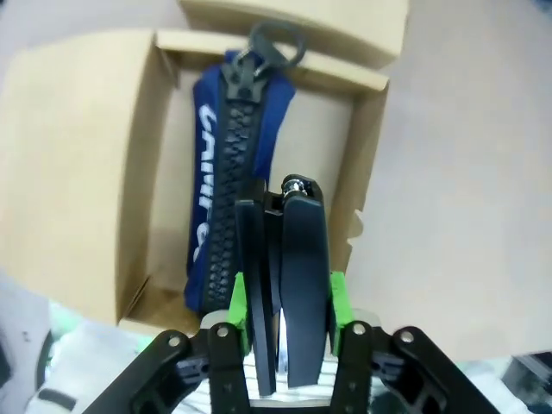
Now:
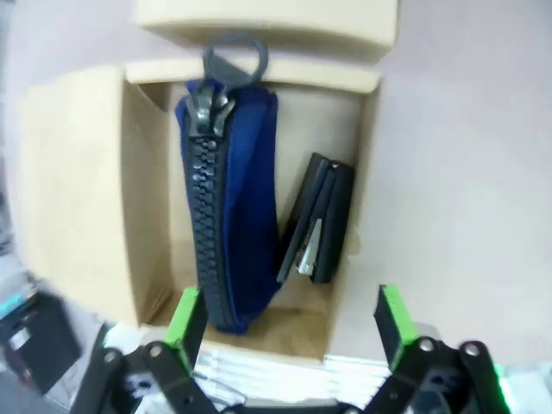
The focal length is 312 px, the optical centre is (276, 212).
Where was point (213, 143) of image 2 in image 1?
[249, 108]
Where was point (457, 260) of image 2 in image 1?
[429, 258]
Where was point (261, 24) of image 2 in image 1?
[299, 17]
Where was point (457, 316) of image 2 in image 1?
[428, 314]
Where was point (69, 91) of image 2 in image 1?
[81, 49]
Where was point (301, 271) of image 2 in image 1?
hidden
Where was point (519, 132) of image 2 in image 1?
[482, 147]
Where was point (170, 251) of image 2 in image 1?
[148, 242]
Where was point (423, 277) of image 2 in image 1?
[399, 274]
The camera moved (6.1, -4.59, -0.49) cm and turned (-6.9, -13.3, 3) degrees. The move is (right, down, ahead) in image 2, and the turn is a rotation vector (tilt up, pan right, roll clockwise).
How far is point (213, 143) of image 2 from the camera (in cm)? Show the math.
Match in image 1: (249, 108)
Lens distortion: small
Without the rotation = (249, 108) rotated by (6.9, 13.3, -3) degrees = (316, 63)
Disparity in x = 316 - 213 = 103 px
Pixels from centre = 316 - 276 = 40 px
Depth = (focal length * move right - pixels from centre * move ahead) / disparity = (312 * 6.1 - 40 * (-0.49)) / 103 = (1903.2 - (-19.6)) / 103 = 1922.8 / 103 = 18.7 cm
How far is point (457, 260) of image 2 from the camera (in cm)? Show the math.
Match in image 1: (429, 258)
Lens distortion: too large to triangulate
Depth ≈ 29.4 cm
